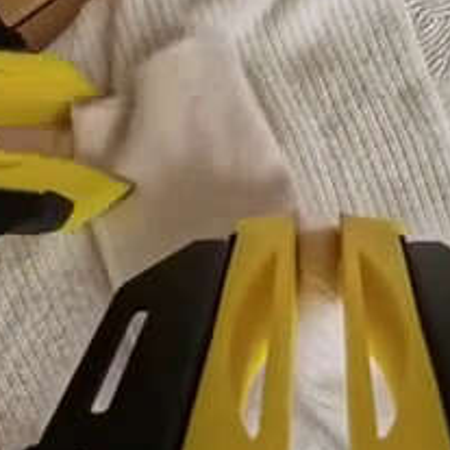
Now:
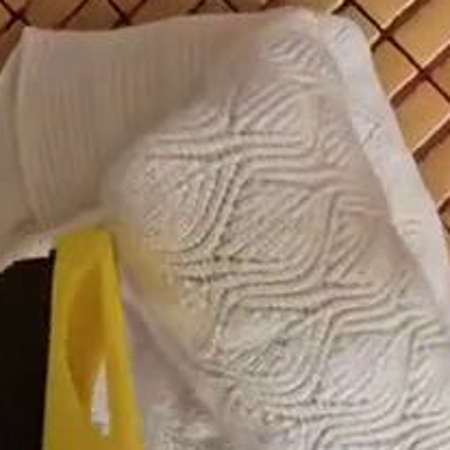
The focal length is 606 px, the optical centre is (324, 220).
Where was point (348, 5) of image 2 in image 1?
out of view
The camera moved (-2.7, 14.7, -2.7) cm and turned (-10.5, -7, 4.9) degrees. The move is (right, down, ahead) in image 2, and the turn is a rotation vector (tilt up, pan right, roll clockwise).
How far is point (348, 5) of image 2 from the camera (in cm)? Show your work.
Match in image 1: out of view, so can't triangulate
Depth ~ 24.8 cm
